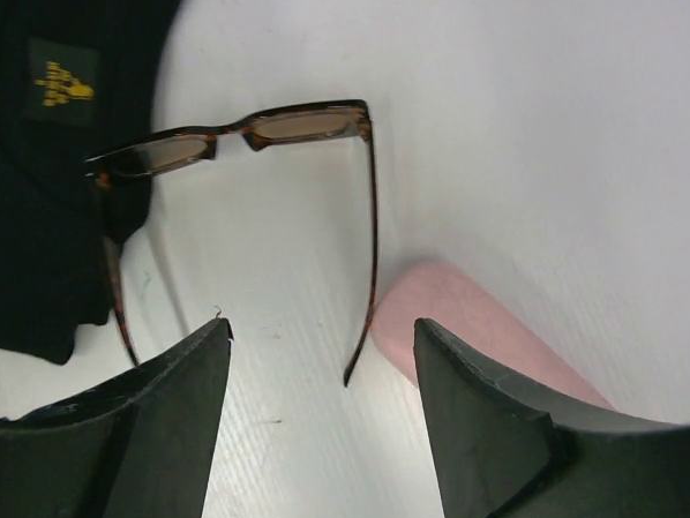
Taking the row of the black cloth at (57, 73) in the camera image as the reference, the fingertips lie below it.
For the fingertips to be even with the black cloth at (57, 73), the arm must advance 16.2 centimetres.
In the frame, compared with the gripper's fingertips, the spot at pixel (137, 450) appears lower.
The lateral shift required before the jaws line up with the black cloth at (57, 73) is 14.7 centimetres left.
